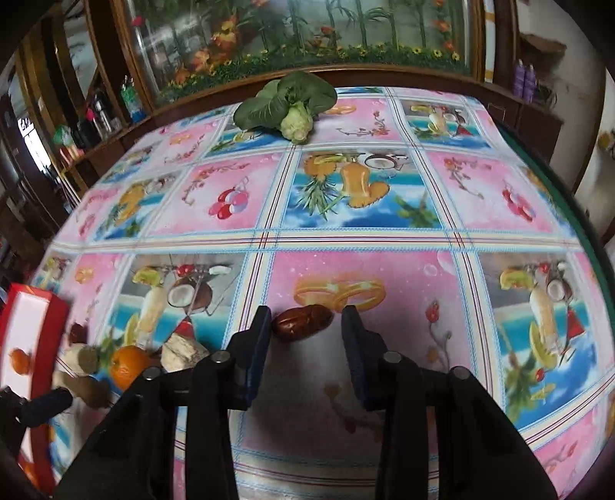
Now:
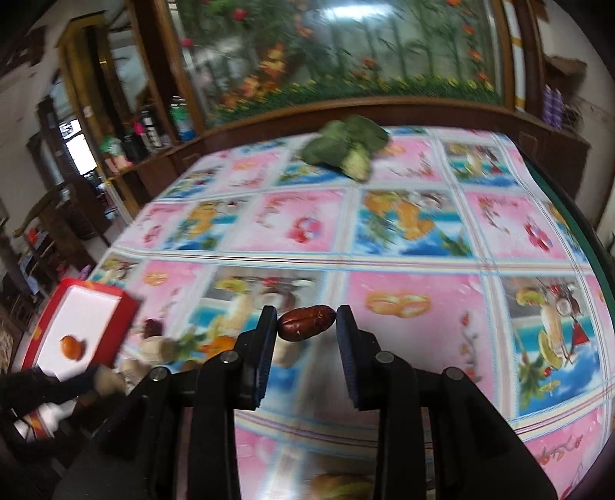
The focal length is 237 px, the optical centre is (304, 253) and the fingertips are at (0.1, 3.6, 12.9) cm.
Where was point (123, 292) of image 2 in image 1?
[53, 294]
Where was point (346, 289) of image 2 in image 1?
[271, 276]
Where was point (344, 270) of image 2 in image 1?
[269, 250]
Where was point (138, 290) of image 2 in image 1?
[69, 291]
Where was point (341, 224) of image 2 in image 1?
[271, 192]
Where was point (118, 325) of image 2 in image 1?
[52, 332]
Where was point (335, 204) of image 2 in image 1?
[268, 170]
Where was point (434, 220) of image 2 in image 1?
[388, 182]
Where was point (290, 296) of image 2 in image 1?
[202, 287]
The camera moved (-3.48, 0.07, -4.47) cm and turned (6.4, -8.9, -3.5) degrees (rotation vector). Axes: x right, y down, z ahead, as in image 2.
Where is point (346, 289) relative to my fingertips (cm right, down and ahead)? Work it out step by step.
Same point in image 1: (271, 276)
Lens distortion: small
With the camera's turn undone = (271, 276) rotated by (-6.4, 8.9, 3.5) degrees = (306, 302)
Shift in x = 306 - 346 = -40 px
Pixels from centre = 306 - 304 = 2 px
Depth = (focal length × move right - pixels from centre × move ahead) / shift = (237 × (-3.48) - 2 × (-4.47)) / (-40) = (-824.76 - (-8.94)) / (-40) = -815.82 / (-40) = 20.4 cm
Right of the camera = (x - centre x) × depth / focal length = (346 - 304) × 20.4 / 237 = 3.6 cm
Down from the camera = (y - centre y) × depth / focal length = (289 - 253) × 20.4 / 237 = 3.1 cm
Offset = (right, down, depth) - fingertips = (3.6, 3.1, 20.4) - (0.1, 3.6, 12.9) = (3.5, -0.5, 7.5) cm
If I closed now, would that point be between the fingertips? no
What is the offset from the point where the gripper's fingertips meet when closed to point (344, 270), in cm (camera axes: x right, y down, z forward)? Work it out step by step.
Same point in image 1: (269, 250)
Lens distortion: small
With the camera's turn undone = (269, 250) rotated by (-6.4, 8.9, 3.5) degrees = (305, 275)
Shift in x = 305 - 344 = -39 px
Pixels from centre = 305 - 304 = 1 px
Depth = (focal length × move right - pixels from centre × move ahead) / shift = (237 × (-3.48) - 1 × (-4.47)) / (-39) = (-824.76 - (-4.47)) / (-39) = -820.29 / (-39) = 21.0 cm
Right of the camera = (x - centre x) × depth / focal length = (344 - 304) × 21.0 / 237 = 3.5 cm
Down from the camera = (y - centre y) × depth / focal length = (270 - 253) × 21.0 / 237 = 1.5 cm
Offset = (right, down, depth) - fingertips = (3.5, 1.5, 21.0) - (0.1, 3.6, 12.9) = (3.4, -2.1, 8.1) cm
If I closed now, would that point be between the fingertips? no
